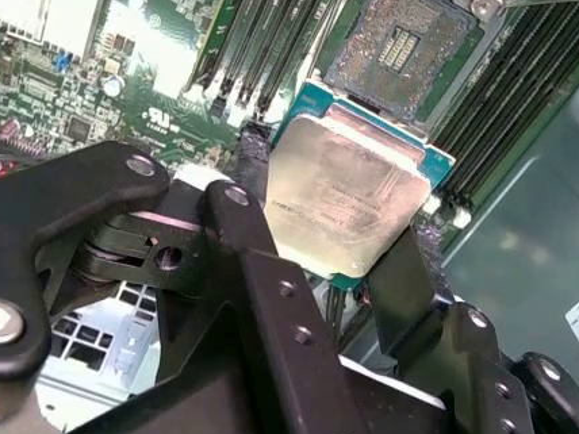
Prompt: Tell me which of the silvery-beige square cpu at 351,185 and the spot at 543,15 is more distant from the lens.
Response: spot at 543,15

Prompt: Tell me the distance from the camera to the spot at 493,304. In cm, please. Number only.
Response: 26.4

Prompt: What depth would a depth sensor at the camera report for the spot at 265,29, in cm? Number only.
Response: 25.8

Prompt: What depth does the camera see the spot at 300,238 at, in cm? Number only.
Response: 15.1

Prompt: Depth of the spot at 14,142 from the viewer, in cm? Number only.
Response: 29.5

